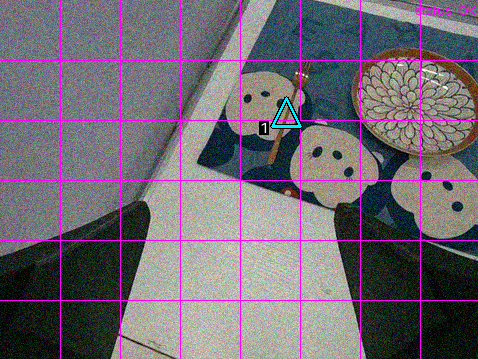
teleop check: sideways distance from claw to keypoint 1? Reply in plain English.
It comes to 59 mm to the right.

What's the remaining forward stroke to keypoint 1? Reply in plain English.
325 mm.

